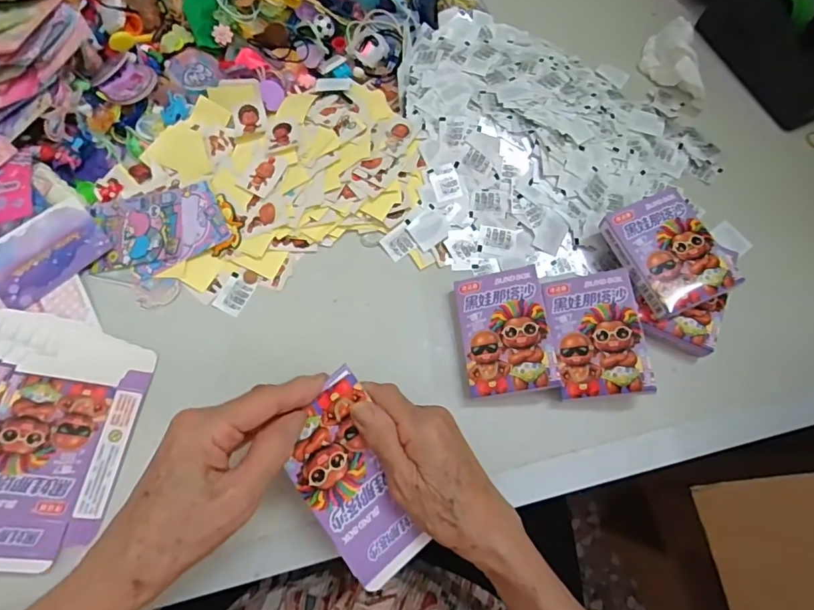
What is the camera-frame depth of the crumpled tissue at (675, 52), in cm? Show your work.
Edges: (682, 16), (682, 91)
Real span parallel to the image plane ≈ 7.3 cm
Span in pixels = 91 - 16 = 75 px
Focal length ≈ 480 px
Depth = focal length × real span / span in pixels = 480 × 7.3 / 75 = 46.7 cm
